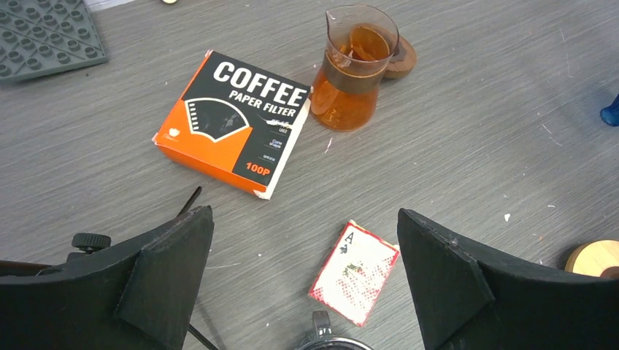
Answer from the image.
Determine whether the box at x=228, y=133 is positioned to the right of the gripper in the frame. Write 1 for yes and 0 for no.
0
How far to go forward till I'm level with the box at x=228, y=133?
0.172m
